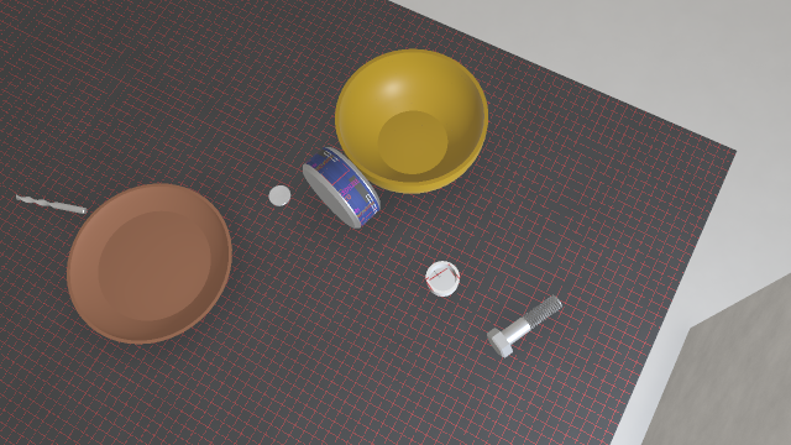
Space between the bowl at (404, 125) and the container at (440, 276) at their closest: 71 millimetres
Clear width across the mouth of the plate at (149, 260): 164 millimetres
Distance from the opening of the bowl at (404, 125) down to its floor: 62 millimetres
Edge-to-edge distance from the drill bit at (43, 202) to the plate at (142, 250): 21 millimetres
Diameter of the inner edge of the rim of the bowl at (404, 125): 146 millimetres
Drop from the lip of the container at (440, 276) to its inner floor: 12 millimetres
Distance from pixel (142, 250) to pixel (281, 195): 155 millimetres
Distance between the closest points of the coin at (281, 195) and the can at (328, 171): 31 millimetres
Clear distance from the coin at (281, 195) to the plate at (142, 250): 54 millimetres
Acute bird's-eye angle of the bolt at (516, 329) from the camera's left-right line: 35 deg
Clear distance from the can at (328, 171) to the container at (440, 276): 76 millimetres
